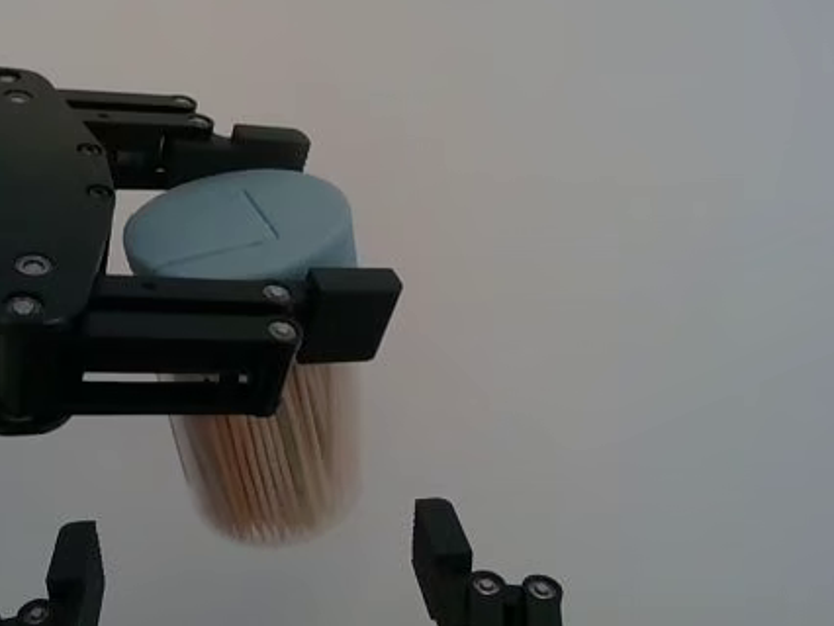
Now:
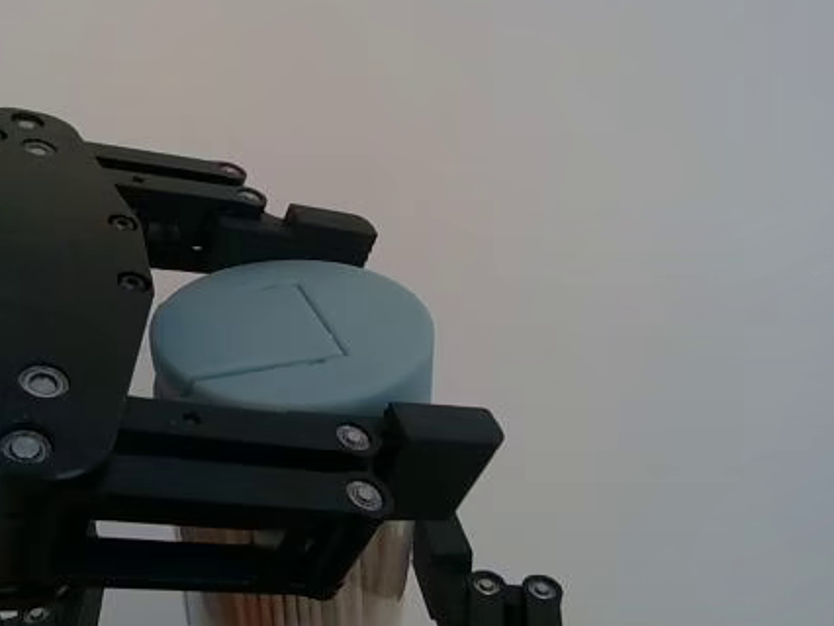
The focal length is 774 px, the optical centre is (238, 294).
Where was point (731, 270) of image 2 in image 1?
[745, 234]
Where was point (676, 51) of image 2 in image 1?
[676, 23]
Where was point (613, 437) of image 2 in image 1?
[638, 404]
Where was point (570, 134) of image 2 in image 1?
[577, 112]
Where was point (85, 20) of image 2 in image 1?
[107, 40]
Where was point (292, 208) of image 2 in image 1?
moved
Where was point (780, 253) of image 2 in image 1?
[794, 214]
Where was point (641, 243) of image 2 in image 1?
[653, 213]
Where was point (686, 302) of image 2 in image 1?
[702, 268]
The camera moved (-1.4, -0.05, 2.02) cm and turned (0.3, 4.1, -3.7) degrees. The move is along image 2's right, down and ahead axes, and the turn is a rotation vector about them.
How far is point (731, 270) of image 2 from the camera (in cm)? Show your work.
In image 1: (745, 234)
Lens distortion: small
Without the rotation = (745, 234) rotated by (-0.3, -4.1, 3.7) degrees = (672, 270)
Disparity in x = 672 - 731 = -59 px
Pixels from centre = 672 - 238 = 434 px
Depth = (focal length * move right - pixels from centre * move ahead) / disparity = (774 * (-1.4) - 434 * 2.02) / (-59) = (-1083.6 - 876.68) / (-59) = -1960.28 / (-59) = 33.2 cm
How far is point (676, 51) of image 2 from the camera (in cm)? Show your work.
In image 1: (676, 23)
Lens distortion: small
Without the rotation = (676, 23) rotated by (-0.3, -4.1, 3.7) degrees = (621, 63)
Disparity in x = 621 - 676 = -55 px
Pixels from centre = 621 - 238 = 383 px
Depth = (focal length * move right - pixels from centre * move ahead) / disparity = (774 * (-1.4) - 383 * 2.02) / (-55) = (-1083.6 - 773.66) / (-55) = -1857.26 / (-55) = 33.8 cm
